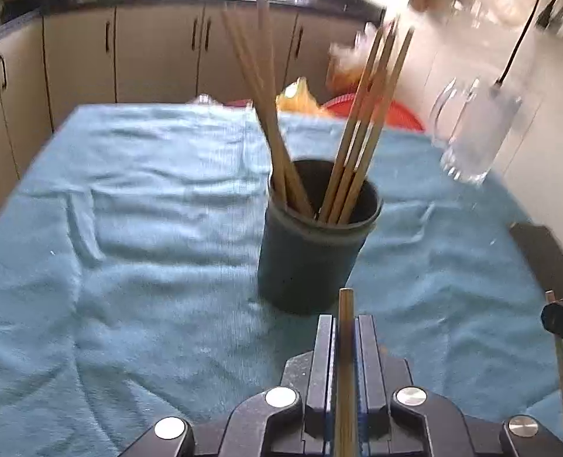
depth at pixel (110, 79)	1.32m
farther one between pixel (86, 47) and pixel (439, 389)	pixel (86, 47)
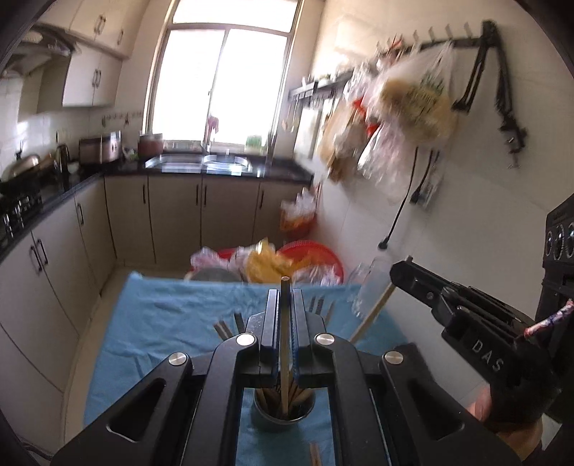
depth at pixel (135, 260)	1.42m
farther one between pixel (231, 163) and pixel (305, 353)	pixel (231, 163)
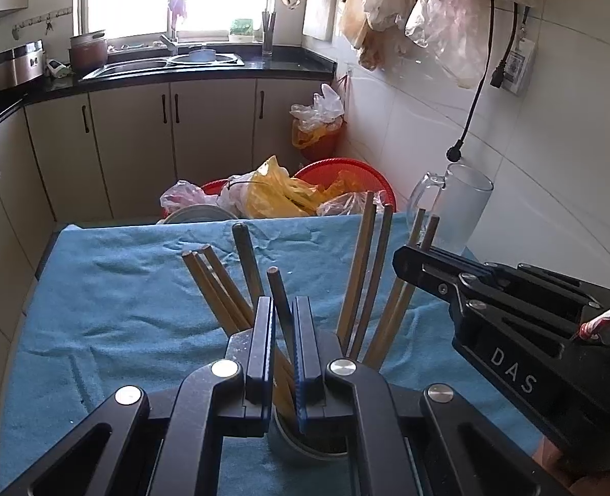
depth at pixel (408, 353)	0.35m
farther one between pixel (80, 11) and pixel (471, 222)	pixel (80, 11)
